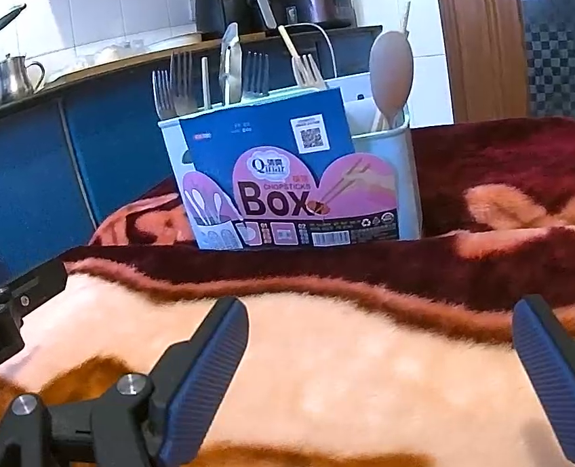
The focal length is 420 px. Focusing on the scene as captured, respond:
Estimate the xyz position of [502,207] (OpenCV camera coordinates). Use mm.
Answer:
(167, -18, 295)

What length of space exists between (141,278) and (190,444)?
0.818 ft

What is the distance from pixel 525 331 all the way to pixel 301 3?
60.24 inches

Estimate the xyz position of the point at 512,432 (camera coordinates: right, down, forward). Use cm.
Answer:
(7.6, 7.5, 12.1)

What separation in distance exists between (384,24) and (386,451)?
5.337 feet

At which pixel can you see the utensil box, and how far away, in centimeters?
[296,181], 27.0 centimeters

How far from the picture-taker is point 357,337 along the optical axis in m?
0.197

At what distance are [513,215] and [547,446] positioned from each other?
0.715 feet

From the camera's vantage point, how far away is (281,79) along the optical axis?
1.143 metres

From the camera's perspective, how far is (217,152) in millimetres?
282

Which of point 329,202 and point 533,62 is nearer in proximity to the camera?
point 329,202

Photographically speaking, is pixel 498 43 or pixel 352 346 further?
pixel 498 43

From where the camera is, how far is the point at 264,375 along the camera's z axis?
7.45 inches

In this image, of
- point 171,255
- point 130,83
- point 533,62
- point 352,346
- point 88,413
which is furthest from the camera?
point 533,62

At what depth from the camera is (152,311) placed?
0.870ft

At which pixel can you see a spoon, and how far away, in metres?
[391, 73], 0.219 metres

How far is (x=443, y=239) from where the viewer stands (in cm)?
25.9

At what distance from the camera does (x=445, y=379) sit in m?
0.157

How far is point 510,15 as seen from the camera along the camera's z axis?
43.96 inches
